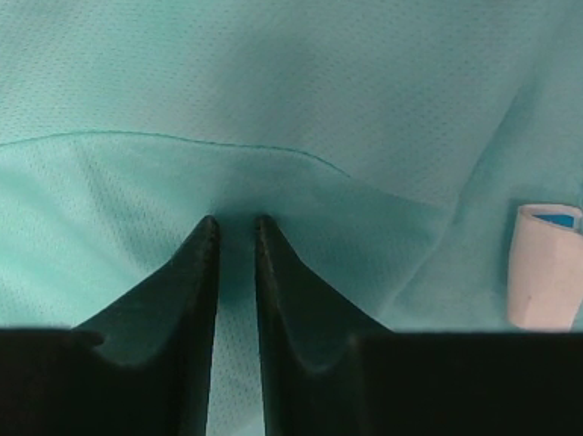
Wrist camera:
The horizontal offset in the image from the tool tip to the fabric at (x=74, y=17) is 0.035 meters to the left.
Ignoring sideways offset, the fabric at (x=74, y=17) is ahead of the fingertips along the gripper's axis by 0.025 meters.
